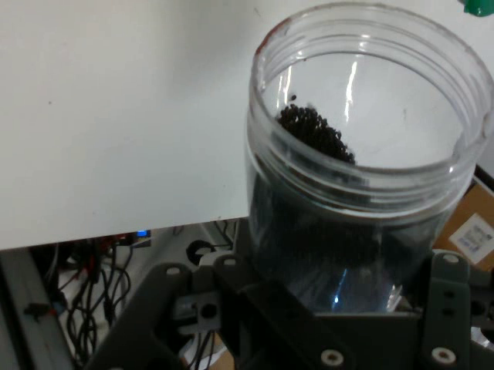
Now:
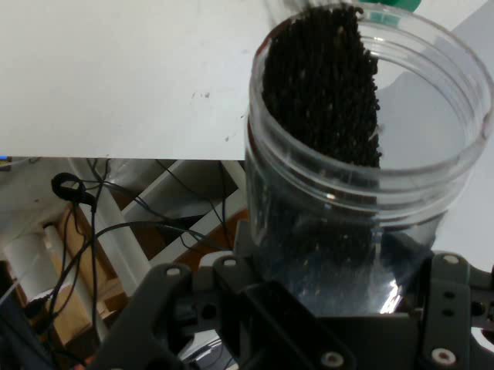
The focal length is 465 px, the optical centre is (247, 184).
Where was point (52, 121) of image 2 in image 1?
[155, 192]
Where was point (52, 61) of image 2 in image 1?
[140, 134]
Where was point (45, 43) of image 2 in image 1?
[129, 119]
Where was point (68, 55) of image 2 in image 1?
[154, 126]
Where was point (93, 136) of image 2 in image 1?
[198, 200]
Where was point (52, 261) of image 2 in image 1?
hidden
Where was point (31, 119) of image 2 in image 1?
[134, 194]
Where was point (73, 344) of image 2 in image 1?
out of view
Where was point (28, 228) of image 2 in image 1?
hidden
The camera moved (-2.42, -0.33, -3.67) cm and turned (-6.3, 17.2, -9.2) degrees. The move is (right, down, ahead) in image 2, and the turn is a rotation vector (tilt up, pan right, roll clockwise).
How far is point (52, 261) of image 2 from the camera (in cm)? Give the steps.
Match in image 1: hidden, so can't triangulate
Estimated depth ≈ 180.8 cm
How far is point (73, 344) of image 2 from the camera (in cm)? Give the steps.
Match in image 1: out of view, so can't triangulate
Estimated depth ≈ 189.0 cm
